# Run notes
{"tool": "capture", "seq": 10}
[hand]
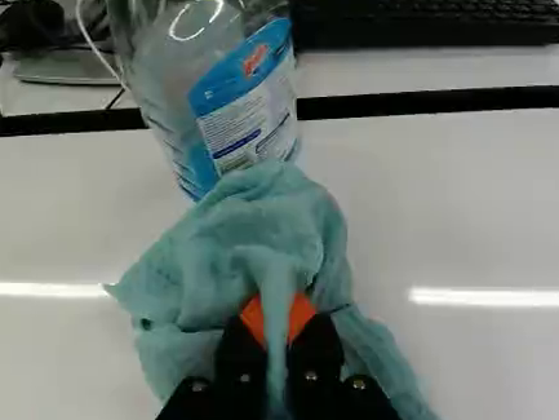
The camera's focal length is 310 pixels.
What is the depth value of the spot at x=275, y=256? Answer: 14.2 centimeters
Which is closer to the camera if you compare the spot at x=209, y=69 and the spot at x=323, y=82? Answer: the spot at x=209, y=69
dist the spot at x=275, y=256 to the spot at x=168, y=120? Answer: 11.2 centimeters
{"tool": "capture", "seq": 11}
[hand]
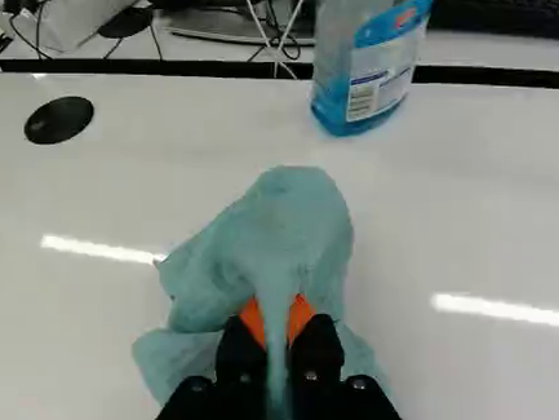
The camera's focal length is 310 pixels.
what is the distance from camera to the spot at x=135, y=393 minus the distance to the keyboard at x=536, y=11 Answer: -20.7 centimeters
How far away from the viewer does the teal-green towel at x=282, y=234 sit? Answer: 15.0 centimeters
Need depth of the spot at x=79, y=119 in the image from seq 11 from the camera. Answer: 40.4 centimeters
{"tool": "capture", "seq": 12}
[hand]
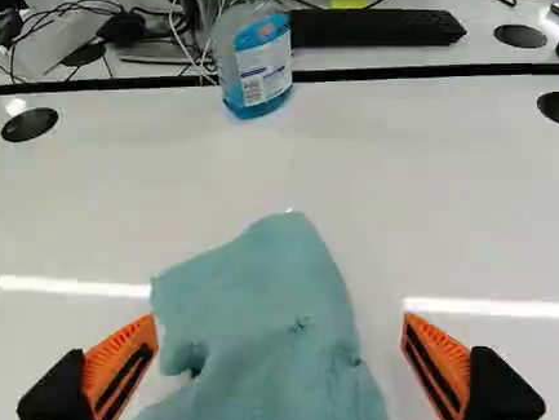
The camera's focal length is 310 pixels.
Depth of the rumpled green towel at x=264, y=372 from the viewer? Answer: 20.2 centimeters
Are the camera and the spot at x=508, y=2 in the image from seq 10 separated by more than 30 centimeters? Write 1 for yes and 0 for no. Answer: 1
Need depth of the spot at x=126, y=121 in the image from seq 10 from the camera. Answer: 33.7 centimeters
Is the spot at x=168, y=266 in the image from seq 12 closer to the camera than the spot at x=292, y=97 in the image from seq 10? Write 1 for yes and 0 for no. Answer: 0
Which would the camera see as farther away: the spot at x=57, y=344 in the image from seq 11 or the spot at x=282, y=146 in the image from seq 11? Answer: the spot at x=282, y=146 in the image from seq 11
